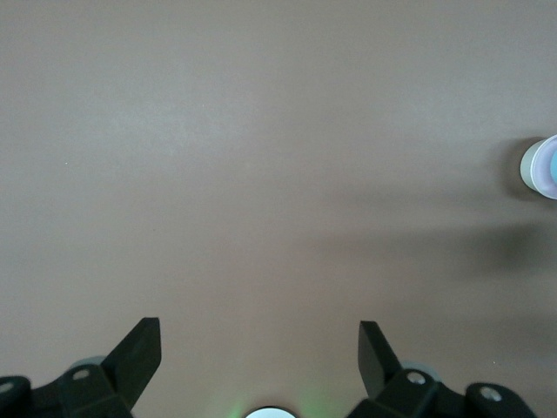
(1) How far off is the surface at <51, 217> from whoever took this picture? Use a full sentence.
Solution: The distance from the camera to the surface at <51, 217> is 65.2 cm.
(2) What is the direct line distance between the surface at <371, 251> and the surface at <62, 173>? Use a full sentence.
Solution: The Euclidean distance from the surface at <371, 251> to the surface at <62, 173> measures 61.5 cm.
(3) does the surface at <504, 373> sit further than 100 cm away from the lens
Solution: no
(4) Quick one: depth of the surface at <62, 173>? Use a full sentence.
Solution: The depth of the surface at <62, 173> is 63.9 cm.
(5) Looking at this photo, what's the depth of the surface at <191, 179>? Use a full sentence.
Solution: From the lens, the surface at <191, 179> is about 64.2 cm away.
